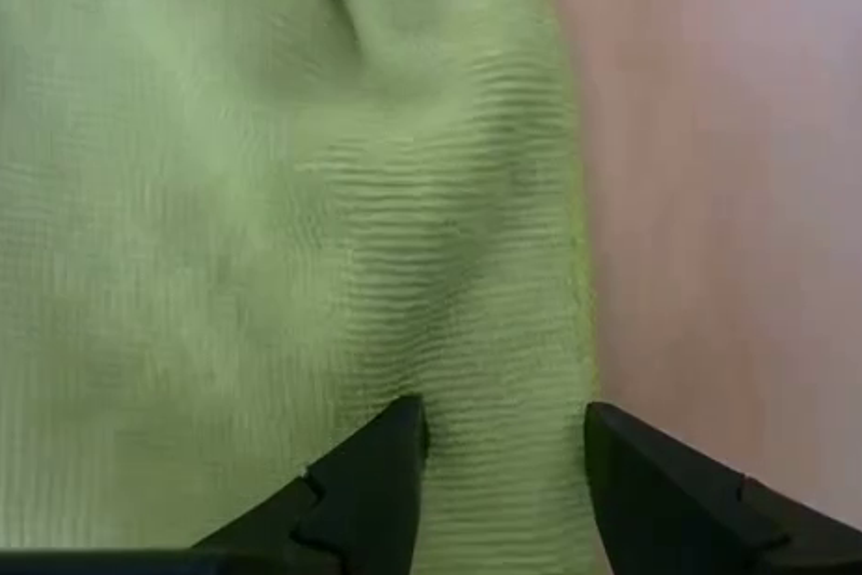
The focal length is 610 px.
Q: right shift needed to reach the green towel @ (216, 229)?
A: No.
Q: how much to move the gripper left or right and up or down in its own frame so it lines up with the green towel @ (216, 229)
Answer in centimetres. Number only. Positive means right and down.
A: (-5, -3)
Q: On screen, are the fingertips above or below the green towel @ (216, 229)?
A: Below.
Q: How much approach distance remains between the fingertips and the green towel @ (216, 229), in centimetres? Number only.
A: 1
